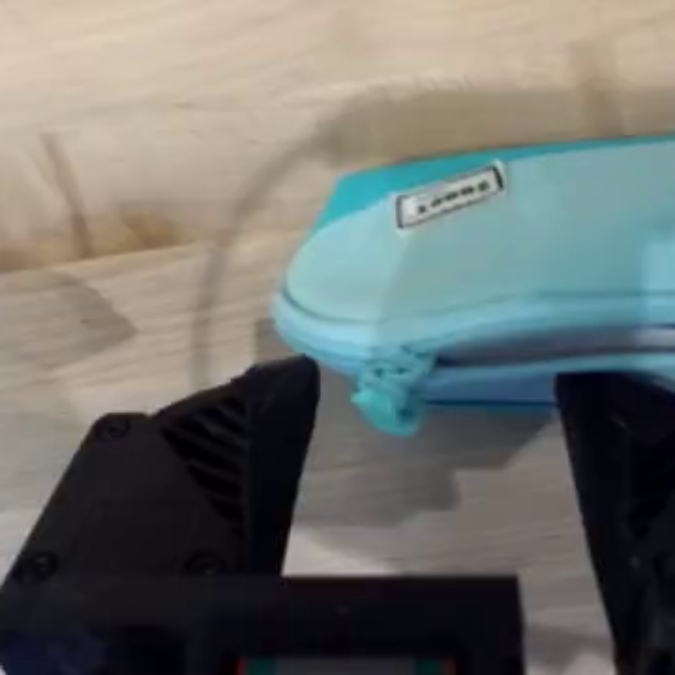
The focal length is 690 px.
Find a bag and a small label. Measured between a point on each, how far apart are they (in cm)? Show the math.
Bag: at (497, 269), depth ≈ 19.5 cm
Small label: at (445, 197), depth ≈ 21.0 cm
Gap in the image plane ≈ 2.7 cm
Depth gap = 21.0 − 19.5 = 1.5 cm
Total distance = √(gap in the image plane² + depth gap²) = √(2.7² + 1.5²) = 3.1 cm
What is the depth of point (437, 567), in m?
0.27
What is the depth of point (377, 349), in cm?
19.3
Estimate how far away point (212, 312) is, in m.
0.25
